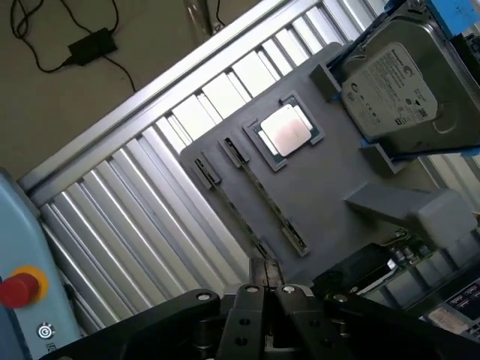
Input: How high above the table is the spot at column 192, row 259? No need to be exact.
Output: 0 inches
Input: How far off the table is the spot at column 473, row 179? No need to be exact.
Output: 0 inches
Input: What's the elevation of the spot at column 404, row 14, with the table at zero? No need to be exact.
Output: 6 inches
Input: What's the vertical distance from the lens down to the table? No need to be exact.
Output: 13 inches
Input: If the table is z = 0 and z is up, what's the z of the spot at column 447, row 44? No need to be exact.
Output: 6 inches
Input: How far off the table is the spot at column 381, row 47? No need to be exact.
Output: 4 inches
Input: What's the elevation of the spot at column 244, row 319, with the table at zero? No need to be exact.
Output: 9 inches
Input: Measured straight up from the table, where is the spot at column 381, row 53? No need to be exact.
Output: 4 inches
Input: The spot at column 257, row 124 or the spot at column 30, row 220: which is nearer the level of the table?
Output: the spot at column 257, row 124
